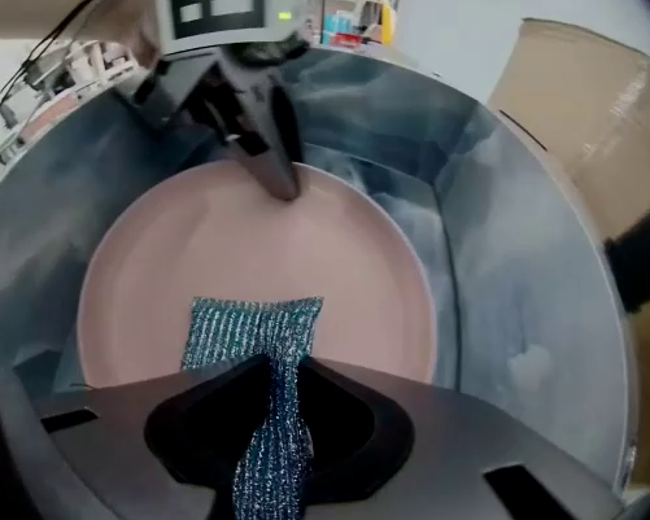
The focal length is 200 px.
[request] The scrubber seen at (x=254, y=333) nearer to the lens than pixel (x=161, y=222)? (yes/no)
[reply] yes
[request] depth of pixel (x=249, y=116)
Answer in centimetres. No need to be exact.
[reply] 10 cm
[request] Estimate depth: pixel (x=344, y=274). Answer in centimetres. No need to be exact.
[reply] 15 cm
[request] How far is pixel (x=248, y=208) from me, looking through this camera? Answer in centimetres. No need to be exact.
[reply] 16 cm
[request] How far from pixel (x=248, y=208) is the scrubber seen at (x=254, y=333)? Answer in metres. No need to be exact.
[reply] 0.11 m
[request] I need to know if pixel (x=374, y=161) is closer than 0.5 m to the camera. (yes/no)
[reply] yes
